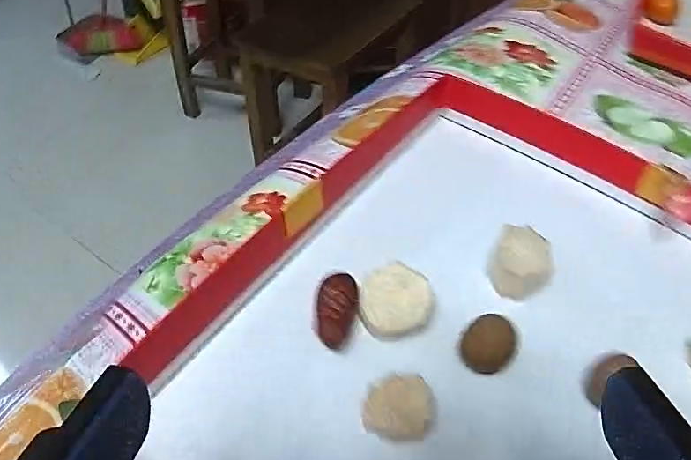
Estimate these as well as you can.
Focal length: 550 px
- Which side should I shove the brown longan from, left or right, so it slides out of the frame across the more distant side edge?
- Right
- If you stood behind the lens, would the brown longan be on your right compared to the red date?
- Yes
